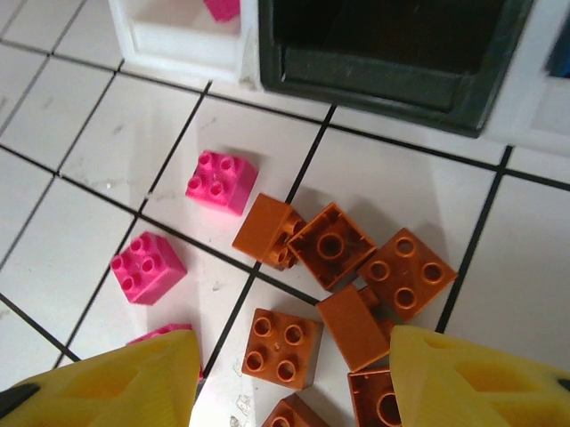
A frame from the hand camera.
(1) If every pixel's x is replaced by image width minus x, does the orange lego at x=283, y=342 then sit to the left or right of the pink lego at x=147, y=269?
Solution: Left
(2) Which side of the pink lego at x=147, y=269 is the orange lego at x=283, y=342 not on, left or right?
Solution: Left
